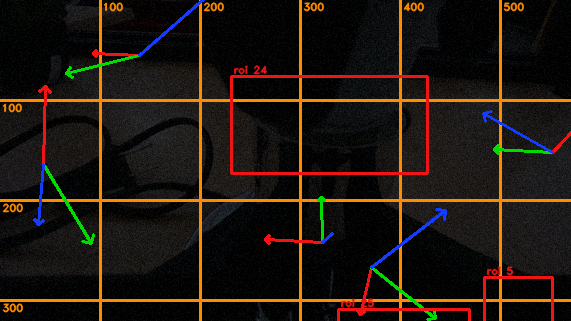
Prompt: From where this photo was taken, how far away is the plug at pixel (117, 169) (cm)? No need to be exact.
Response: 17

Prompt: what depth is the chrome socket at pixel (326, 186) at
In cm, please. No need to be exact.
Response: 7

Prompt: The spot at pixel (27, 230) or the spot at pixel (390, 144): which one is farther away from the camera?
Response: spot at pixel (27, 230)

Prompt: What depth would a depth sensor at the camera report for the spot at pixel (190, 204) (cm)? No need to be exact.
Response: 16

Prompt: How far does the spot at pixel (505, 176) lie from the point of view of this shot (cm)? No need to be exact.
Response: 19

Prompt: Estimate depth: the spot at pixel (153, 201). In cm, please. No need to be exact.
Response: 17

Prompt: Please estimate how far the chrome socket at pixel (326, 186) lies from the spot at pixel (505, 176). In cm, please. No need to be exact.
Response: 18

